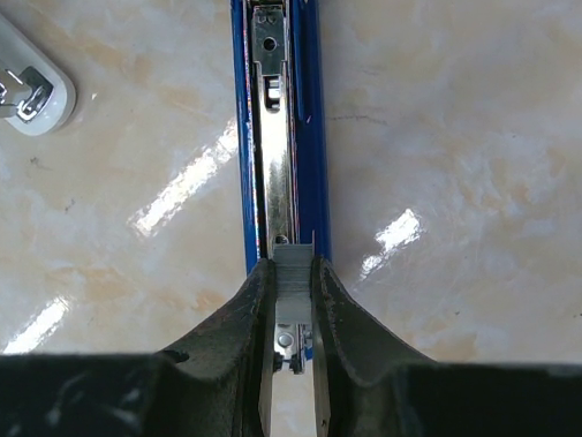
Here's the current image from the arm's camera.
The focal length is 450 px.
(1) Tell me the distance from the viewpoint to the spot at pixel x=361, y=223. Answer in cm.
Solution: 19.0
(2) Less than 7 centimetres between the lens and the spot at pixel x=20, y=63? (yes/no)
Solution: No
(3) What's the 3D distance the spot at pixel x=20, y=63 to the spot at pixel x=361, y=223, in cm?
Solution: 14.9
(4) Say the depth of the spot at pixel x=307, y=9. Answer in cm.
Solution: 15.8
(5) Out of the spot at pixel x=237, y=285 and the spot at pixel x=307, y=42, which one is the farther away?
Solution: spot at pixel x=237, y=285
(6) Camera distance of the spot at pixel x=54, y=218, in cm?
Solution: 20.2
